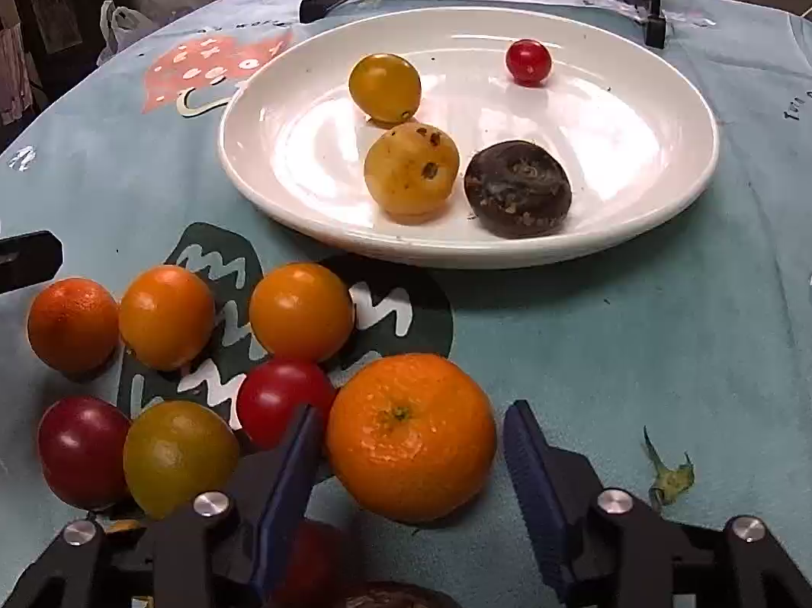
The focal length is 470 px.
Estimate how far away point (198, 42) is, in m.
0.389
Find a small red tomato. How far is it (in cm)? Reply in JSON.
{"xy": [528, 62], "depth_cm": 25.0}
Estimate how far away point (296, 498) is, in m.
0.091
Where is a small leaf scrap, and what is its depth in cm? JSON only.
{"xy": [669, 472], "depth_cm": 11.6}
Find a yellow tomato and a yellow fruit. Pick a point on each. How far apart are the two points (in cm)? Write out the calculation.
Yellow tomato: at (385, 89), depth ≈ 22.2 cm
Yellow fruit: at (410, 169), depth ≈ 17.1 cm
Gap in the image plane ≈ 5.9 cm
Depth gap = 22.2 - 17.1 = 5.1 cm
Total distance = √(gap in the image plane² + depth gap²) = √(5.9² + 5.1²) = 7.8 cm
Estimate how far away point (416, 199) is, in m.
0.176
